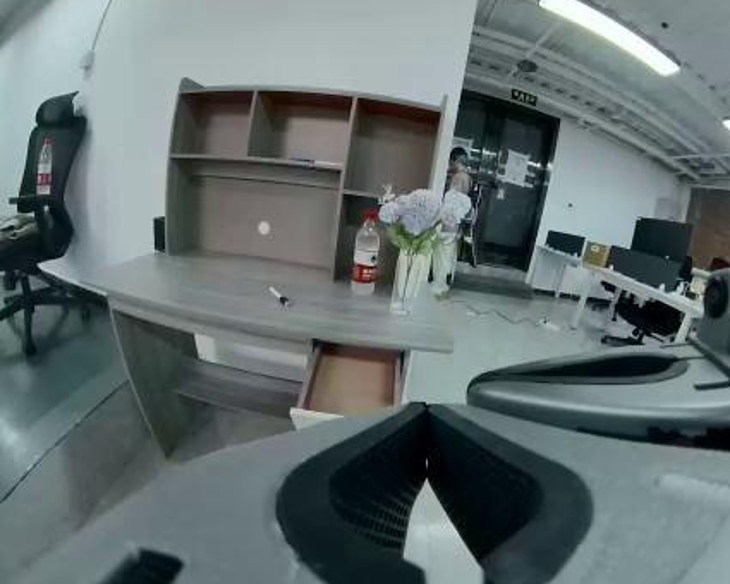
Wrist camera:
Range to point x=624, y=172? 2.485 m.
From the camera, how far is point x=579, y=78? 1.645 m.
How far is point x=615, y=78 from where the picture was taken? 1.373 m.
I want to know how far point x=280, y=334 is from the camera. 0.523 m.
Looking at this photo, what's the depth of point x=212, y=289? 0.641 m.
